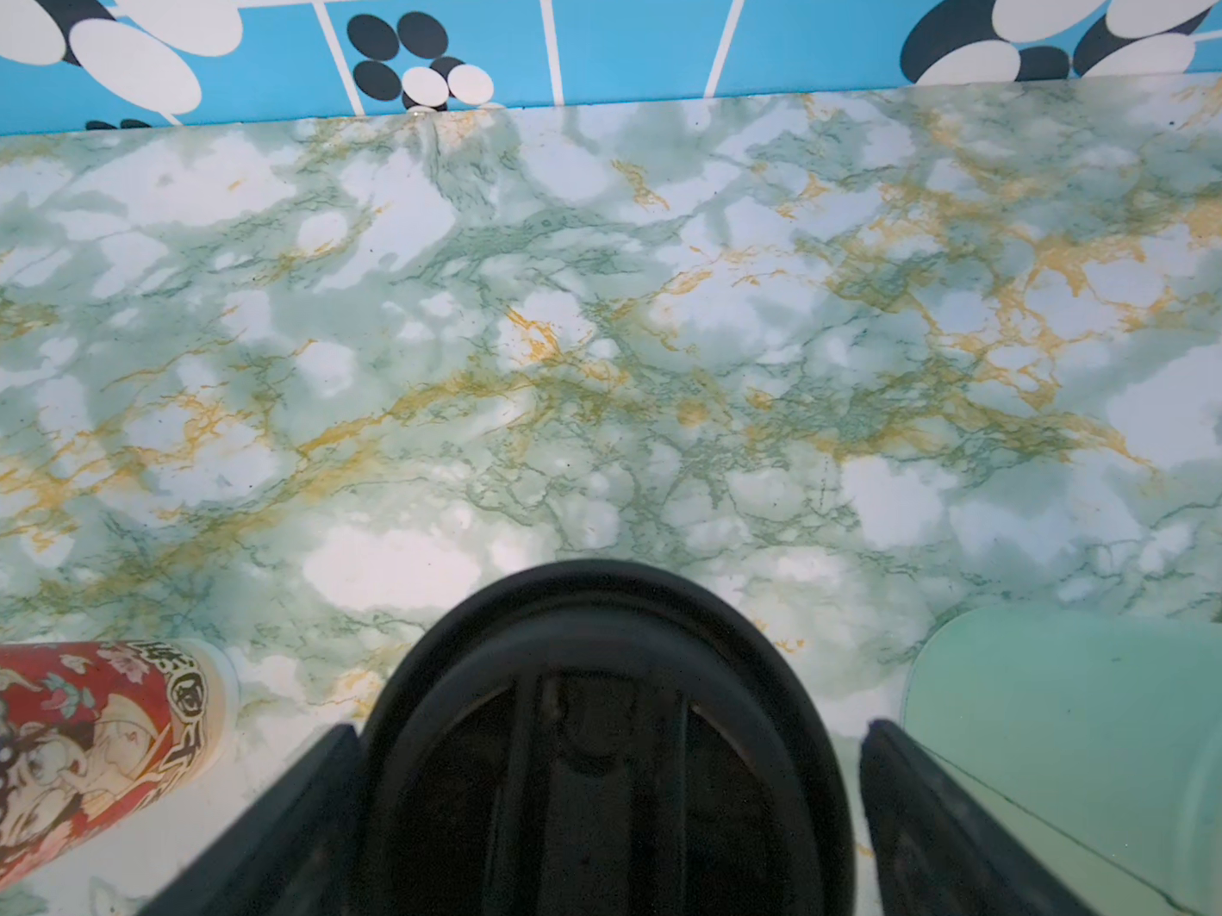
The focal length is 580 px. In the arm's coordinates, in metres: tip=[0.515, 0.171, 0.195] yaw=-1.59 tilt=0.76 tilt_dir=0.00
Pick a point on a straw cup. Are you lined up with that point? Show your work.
Straw cup: at (1131, 728)
Spot straight below the gripper: (606, 668)
Error right in the picture ~ 0.132 m
Error up in the picture ~ -0.004 m
Picture right, in the arm's axes = (cos(yaw), sin(yaw)) = (cos(-1.59), sin(-1.59)) = (-0.019, -1.000)
Picture up, in the arm's axes = (-sin(yaw), cos(yaw)) = (1.000, -0.019)
Move = error right * picture right + error up * picture up = 0.132 * (-0.019, -1.000) + (-0.004) * (1.000, -0.019) = (-0.007, -0.132) m
Goal = tip + move = (0.515, 0.171) + (-0.007, -0.132) = (0.508, 0.039) m
Length of the move = sqrt((-0.007)**2 + (-0.132)**2) = 0.132 m
Lined up (within 0.02 m)? 0.132 >= 0.02, so no
